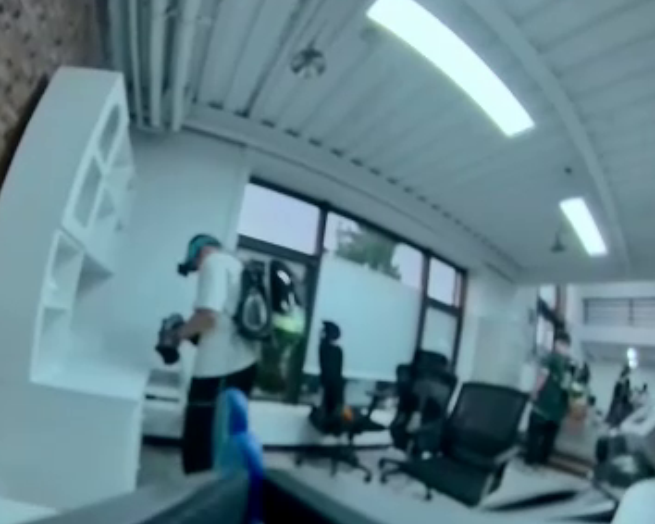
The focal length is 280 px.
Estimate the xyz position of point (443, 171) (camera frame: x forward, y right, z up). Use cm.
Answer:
(301.7, 121.6, 96.3)

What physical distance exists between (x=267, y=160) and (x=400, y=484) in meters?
3.06

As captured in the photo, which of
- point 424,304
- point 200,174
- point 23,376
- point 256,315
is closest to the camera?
point 23,376

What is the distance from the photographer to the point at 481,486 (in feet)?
3.74

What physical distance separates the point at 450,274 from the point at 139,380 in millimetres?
4403

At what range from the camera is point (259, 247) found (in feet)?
8.63

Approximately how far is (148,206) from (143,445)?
6.159 feet

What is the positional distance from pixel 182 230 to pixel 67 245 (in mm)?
1319

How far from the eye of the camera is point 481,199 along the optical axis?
3353 mm

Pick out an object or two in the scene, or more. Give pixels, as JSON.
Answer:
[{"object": "blue handle", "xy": [237, 428]}]

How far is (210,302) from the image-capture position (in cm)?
108.4

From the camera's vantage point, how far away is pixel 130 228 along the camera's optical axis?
1.77 meters

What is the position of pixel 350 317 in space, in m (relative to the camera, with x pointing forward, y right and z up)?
(3.111, 0.267, -0.604)

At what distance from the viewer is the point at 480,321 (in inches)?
161.64

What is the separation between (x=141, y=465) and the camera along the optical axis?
1183 mm

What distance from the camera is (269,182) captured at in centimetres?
290.7

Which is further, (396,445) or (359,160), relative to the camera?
(359,160)

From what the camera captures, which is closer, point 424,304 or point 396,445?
point 396,445
